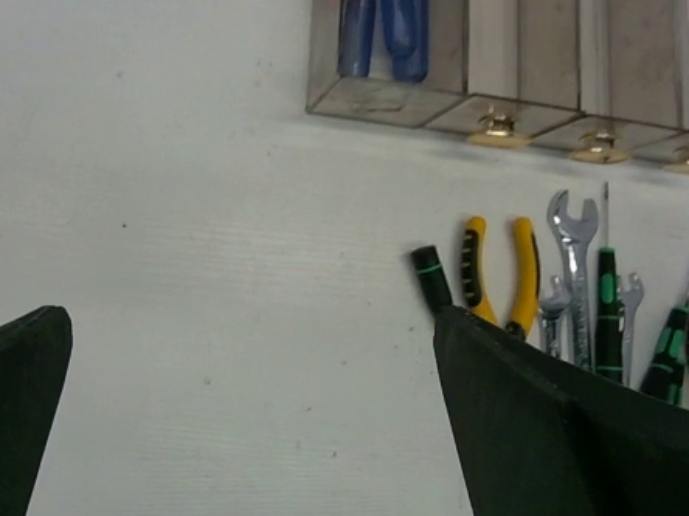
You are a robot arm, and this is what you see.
Input: To pass between the green-handled screwdriver at (664, 375) and the pliers at (523, 236) without going around either, which side of the pliers at (523, 236) should the fingers skim past, right or left?
Output: right
Input: If only the right half of the picture were blacked out, would the green-handled screwdriver at (664, 375) be mostly blacked out too?
Output: yes
Input: Scanning the photo bottom row first and moving up, which gets encountered earlier, the pliers at (523, 236) or the green-handled screwdriver at (664, 375)?
Output: the green-handled screwdriver
